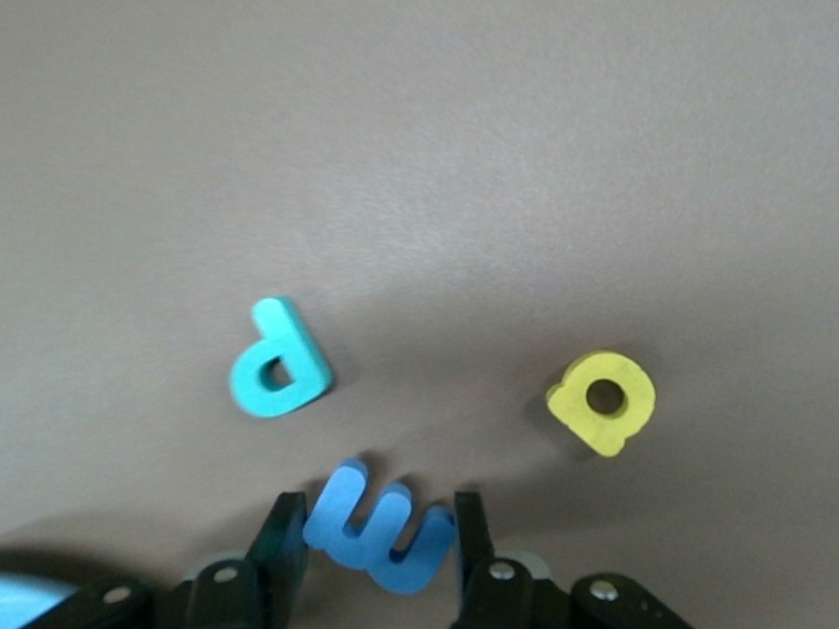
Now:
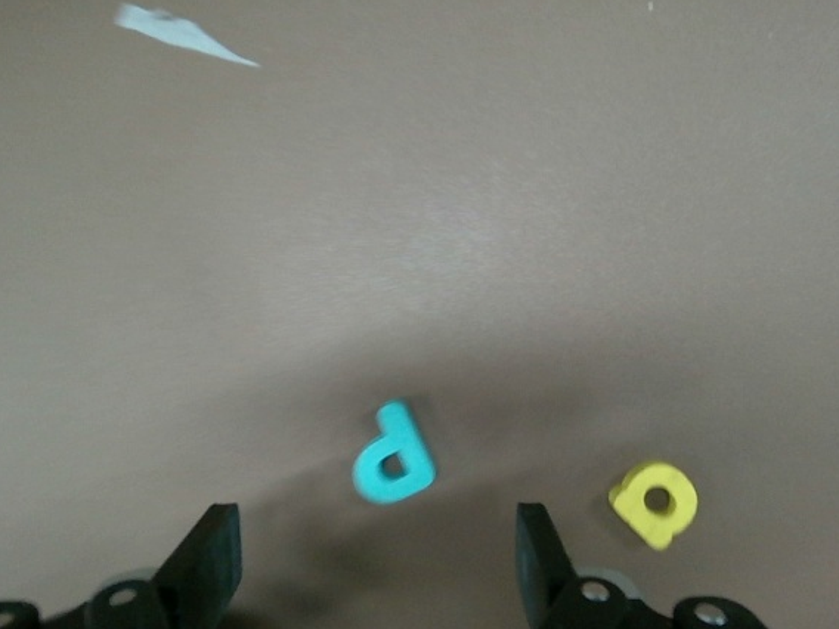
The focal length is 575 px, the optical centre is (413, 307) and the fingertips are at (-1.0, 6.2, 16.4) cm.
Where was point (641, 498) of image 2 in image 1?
[583, 395]
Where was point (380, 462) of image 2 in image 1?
[259, 369]
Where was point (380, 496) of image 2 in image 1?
[261, 409]
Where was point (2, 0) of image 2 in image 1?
out of view
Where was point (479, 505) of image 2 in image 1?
[386, 417]
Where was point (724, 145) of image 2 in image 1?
out of view
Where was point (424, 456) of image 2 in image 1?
[313, 362]
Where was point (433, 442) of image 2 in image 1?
[325, 345]
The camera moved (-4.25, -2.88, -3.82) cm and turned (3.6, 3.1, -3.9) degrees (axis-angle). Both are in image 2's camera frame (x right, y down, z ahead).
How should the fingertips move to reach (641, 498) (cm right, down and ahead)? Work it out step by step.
Same point in image 1: (583, 395)
Lens distortion: small
Corrected for the turn = (583, 395) rotated by (-3.6, -3.1, 3.9) degrees = (544, 441)
Parallax in x = 544 - 641 = -97 px
Pixels from centre = 544 - 413 = 131 px
Depth = (focal length · move right - pixels from centre · move ahead) / parallax = (575 · (-4.25) - 131 · (-3.82)) / (-97) = (-2443.75 - (-500.42)) / (-97) = -1943.33 / (-97) = 20.0 cm
Right of the camera = (x - centre x) · depth / focal length = (641 - 413) · 20.0 / 575 = 7.9 cm
Down from the camera = (y - centre y) · depth / focal length = (498 - 307) · 20.0 / 575 = 6.6 cm
Offset = (right, down, depth) - fingertips = (7.9, 6.6, 20.0) - (-1.0, 6.2, 16.4) = (8.9, 0.4, 3.6) cm
Is that point where the fingertips would close? no
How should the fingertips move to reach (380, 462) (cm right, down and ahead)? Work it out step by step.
Same point in image 1: (259, 369)
Lens distortion: small
Corrected for the turn = (259, 369) rotated by (-3.6, -3.1, 3.9) degrees = (218, 395)
Parallax in x = 218 - 380 = -162 px
Pixels from centre = 218 - 413 = -195 px
Depth = (focal length · move right - pixels from centre · move ahead) / parallax = (575 · (-4.25) - (-195) · (-3.82)) / (-162) = (-2443.75 - 744.9) / (-162) = -3188.65 / (-162) = 19.7 cm
Right of the camera = (x - centre x) · depth / focal length = (380 - 413) · 19.7 / 575 = -1.1 cm
Down from the camera = (y - centre y) · depth / focal length = (462 - 307) · 19.7 / 575 = 5.3 cm
Offset = (right, down, depth) - fingertips = (-1.1, 5.3, 19.7) - (-1.0, 6.2, 16.4) = (-0.1, -0.9, 3.3) cm
Is that point where the fingertips would close? no
